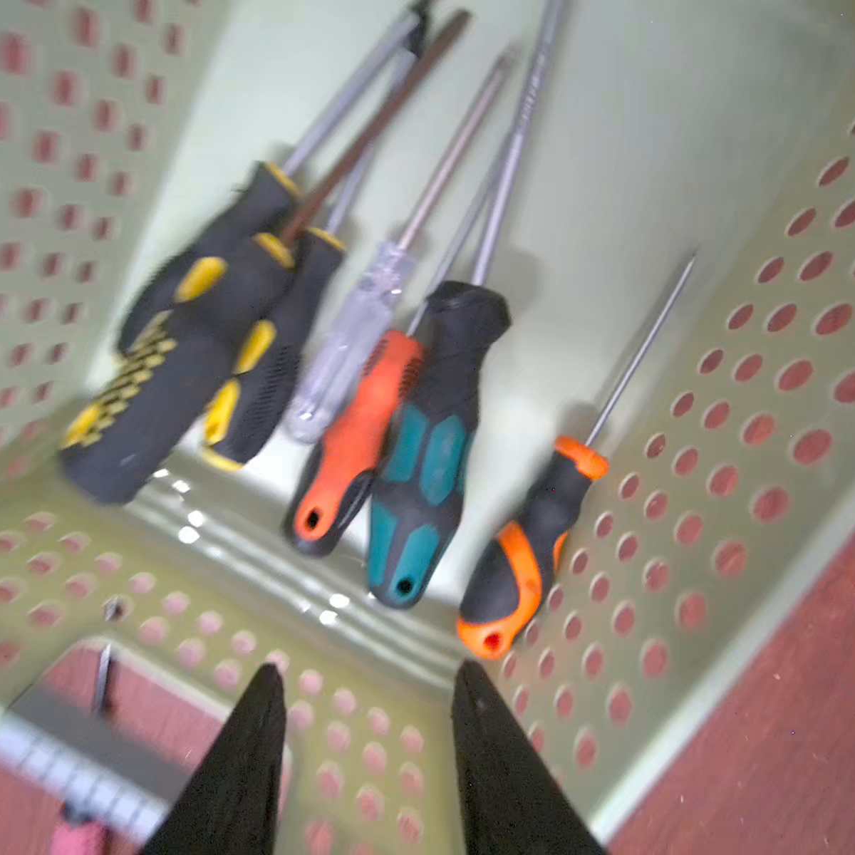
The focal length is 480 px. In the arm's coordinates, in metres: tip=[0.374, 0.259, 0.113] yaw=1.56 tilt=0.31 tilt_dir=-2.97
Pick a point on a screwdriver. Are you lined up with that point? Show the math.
Screwdriver: pixel (417, 491)
Going straight down, the gripper lands at: (393, 548)
Offset right in the picture: about 0.008 m
Offset up in the picture: about 0.019 m
Picture right, in the arm's axes = (cos(yaw), sin(yaw)) = (cos(1.56), sin(1.56)) = (0.011, 1.000)
Picture up, in the arm's axes = (-sin(yaw), cos(yaw)) = (-1.000, 0.011)
Move = offset right * picture right + offset up * picture up = 0.008 * (0.011, 1.000) + 0.019 * (-1.000, 0.011) = (-0.019, 0.008) m
New position = tip + move = (0.374, 0.259) + (-0.019, 0.008) = (0.355, 0.267) m
Length of the move = sqrt((-0.019)^2 + 0.008^2) = 0.021 m
Lined up (within 0.02 m)? 0.021 >= 0.02, so no
